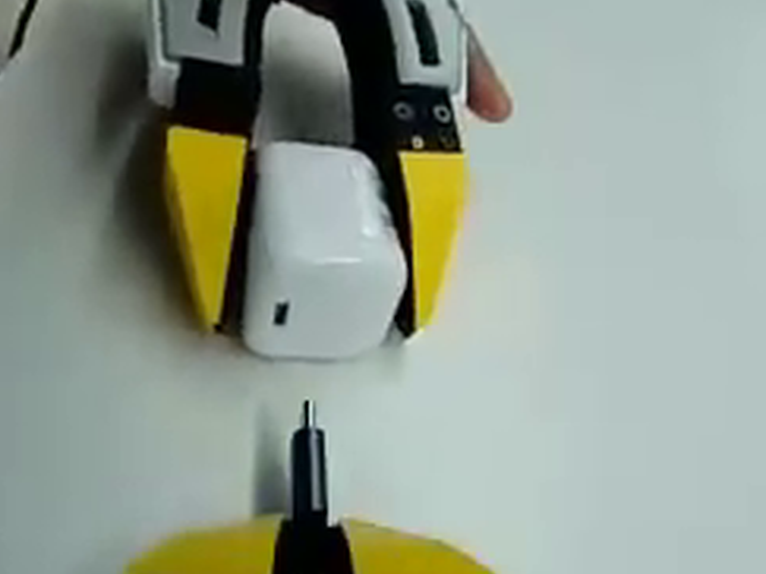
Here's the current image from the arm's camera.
Q1. The adapter at (323,257) length in millimeters?
A1. 56

Q2. Before the grasp: does the adapter at (323,257) fit within a 18 millimetres grip aperture? (yes/no)
A2. No.

Q3. depth of the adapter at (323,257)
(Unit: millimeters)
A3. 153

